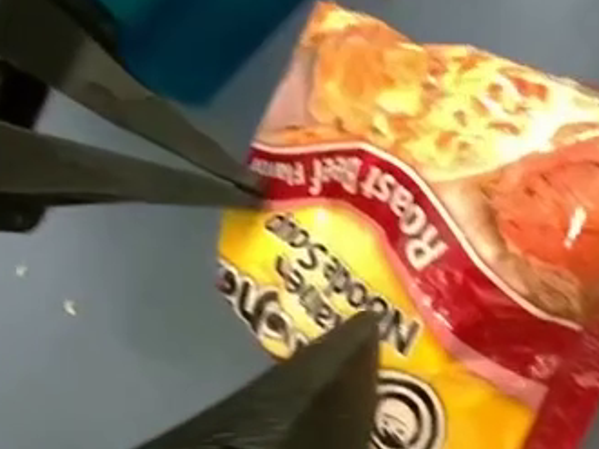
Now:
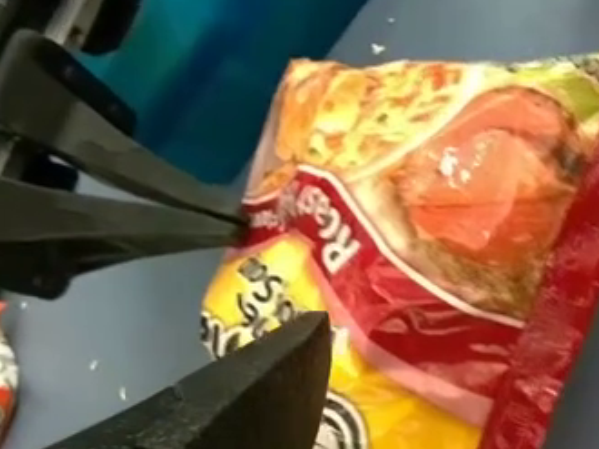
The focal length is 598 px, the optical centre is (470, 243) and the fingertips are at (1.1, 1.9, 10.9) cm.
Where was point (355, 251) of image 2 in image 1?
[442, 252]
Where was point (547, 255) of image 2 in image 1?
out of view
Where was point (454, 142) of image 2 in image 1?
[550, 168]
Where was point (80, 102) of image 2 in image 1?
[84, 35]
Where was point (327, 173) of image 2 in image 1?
[401, 163]
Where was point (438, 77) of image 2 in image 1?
[519, 85]
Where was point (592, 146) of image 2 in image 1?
out of view
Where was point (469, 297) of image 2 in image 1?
[542, 303]
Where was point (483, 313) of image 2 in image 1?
[551, 317]
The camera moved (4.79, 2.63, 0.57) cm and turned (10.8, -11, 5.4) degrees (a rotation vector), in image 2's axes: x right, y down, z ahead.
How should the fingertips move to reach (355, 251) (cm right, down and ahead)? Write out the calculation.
In image 1: (442, 252)
Lens distortion: small
With the camera's turn undone = (442, 252) rotated by (-10.8, 11, -5.4) degrees = (565, 364)
Parallax in x = 565 − 355 = 210 px
Pixels from centre = 565 − 470 = 95 px
Depth = (focal length × move right − pixels from centre × move ahead) / parallax = (598 × 4.79 − 95 × 0.57) / 210 = (2864.42 − 54.15) / 210 = 2810.27 / 210 = 13.4 cm
Right of the camera = (x − centre x) × depth / focal length = (355 − 470) × 13.4 / 598 = -2.6 cm
Down from the camera = (y − centre y) × depth / focal length = (251 − 243) × 13.4 / 598 = 0.2 cm
Offset = (right, down, depth) − fingertips = (-2.6, 0.2, 13.4) − (1.1, 1.9, 10.9) = (-3.7, -1.7, 2.5) cm
Between the fingers? no
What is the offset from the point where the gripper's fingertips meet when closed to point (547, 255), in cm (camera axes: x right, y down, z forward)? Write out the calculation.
In image 1: out of view, so can't triangulate
Depth ≈ 11.4 cm
Right of the camera = (x − centre x) × depth / focal length = (547 − 470) × 11.4 / 598 = 1.5 cm
Down from the camera = (y − centre y) × depth / focal length = (255 − 243) × 11.4 / 598 = 0.2 cm
Offset = (right, down, depth) − fingertips = (1.5, 0.2, 11.4) − (1.1, 1.9, 10.9) = (0.4, -1.7, 0.5) cm
Between the fingers? maybe
